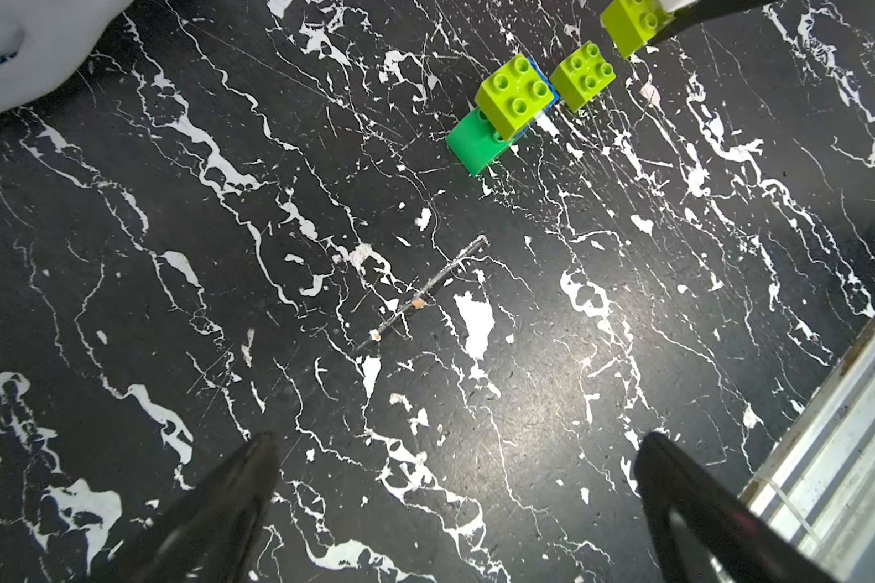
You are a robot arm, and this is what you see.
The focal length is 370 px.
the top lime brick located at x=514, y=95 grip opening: 4 cm
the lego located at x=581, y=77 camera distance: 24 cm
